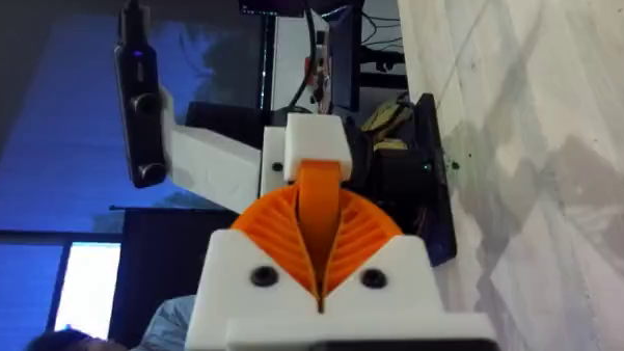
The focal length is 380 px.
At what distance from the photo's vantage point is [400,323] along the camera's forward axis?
0.112m

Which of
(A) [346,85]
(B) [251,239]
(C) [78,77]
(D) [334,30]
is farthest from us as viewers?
(C) [78,77]

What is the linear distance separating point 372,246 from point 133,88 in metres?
0.227

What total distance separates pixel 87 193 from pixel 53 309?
0.669 metres

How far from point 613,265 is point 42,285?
8.625ft

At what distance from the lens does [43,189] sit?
223.1 cm

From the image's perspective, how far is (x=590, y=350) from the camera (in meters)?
0.223

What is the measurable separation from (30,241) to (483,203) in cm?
257.8

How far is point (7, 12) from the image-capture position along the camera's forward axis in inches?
95.17

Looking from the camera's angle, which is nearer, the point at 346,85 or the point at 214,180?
the point at 214,180

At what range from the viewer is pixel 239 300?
0.128 meters

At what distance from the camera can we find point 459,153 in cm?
38.9

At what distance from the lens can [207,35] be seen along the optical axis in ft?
7.967

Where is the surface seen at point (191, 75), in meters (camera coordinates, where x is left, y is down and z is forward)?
(0.748, -0.624, 2.353)

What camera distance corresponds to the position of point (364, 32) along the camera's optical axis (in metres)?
2.235

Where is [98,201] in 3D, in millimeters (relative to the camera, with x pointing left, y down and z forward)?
(1270, 157, 2249)

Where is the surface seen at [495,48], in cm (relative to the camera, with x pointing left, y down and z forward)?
(-16.1, -11.1, 33.2)

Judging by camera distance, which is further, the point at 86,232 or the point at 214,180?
the point at 86,232

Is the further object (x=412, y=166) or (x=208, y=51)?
(x=208, y=51)

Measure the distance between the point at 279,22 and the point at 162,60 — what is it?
0.790 m

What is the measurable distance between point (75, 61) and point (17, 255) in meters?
1.219

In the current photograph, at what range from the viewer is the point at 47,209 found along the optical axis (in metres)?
2.216

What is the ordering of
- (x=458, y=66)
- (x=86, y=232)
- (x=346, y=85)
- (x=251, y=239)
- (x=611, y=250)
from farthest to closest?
(x=86, y=232)
(x=346, y=85)
(x=458, y=66)
(x=611, y=250)
(x=251, y=239)
